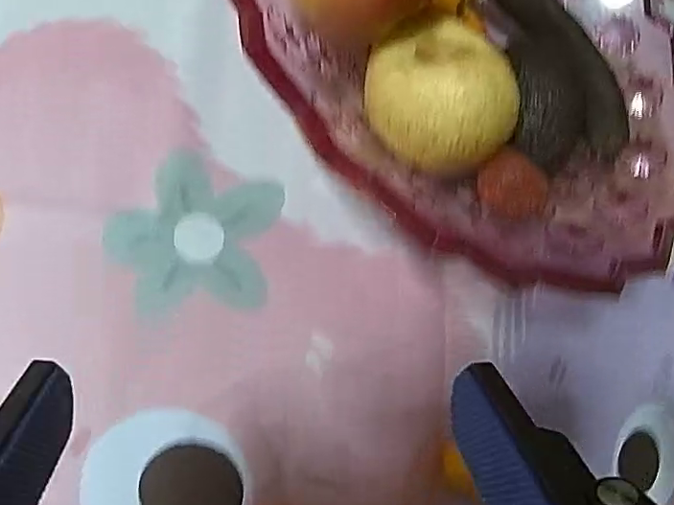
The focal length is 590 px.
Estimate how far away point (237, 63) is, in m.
0.274
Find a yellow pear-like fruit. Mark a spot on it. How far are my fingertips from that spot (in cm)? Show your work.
Where the fingertips would meet: at (254, 371), depth ≈ 13.1 cm
Yellow pear-like fruit: at (441, 93), depth ≈ 21.5 cm
Forward = object depth − fingertip depth = 21.5 − 13.1 = 8.4 cm
Right of the fingertips ≈ 7.2 cm
Down from the fingertips ≈ -8.2 cm
Total distance = √(forward² + right² + down²) = √(8.4² + 7.2² + (-8.2)²) = 13.8 cm
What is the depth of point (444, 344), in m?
0.252
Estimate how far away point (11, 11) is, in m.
0.257
